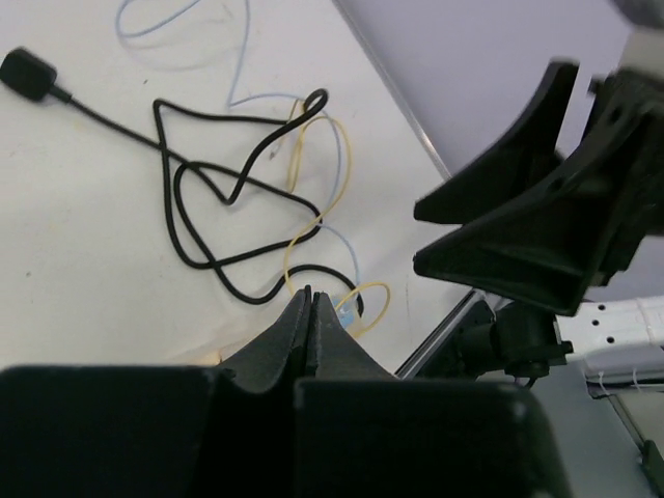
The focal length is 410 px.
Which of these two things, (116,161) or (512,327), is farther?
(512,327)

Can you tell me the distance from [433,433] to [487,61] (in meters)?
0.764

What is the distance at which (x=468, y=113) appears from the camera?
728 millimetres

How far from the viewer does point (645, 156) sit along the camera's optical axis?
5.84 inches

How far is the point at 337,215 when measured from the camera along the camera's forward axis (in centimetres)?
54.3

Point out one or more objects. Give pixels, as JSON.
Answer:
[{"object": "black cable", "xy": [216, 190]}]

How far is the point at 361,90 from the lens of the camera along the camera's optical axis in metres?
0.675

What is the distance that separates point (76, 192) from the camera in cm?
36.7

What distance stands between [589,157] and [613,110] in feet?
0.069

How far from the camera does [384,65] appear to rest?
782 mm

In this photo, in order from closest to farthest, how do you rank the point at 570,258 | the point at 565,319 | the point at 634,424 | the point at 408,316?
the point at 570,258, the point at 565,319, the point at 408,316, the point at 634,424

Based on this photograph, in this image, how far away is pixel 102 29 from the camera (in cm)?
44.0

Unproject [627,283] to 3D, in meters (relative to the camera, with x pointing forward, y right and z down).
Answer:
(0.676, 0.499, 0.054)

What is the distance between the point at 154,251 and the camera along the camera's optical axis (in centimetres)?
38.8

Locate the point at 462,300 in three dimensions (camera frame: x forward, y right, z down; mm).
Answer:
(633, 206, 76)

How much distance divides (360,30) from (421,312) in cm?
56.2

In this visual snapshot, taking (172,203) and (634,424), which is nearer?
(172,203)

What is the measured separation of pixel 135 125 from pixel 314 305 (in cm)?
38.8
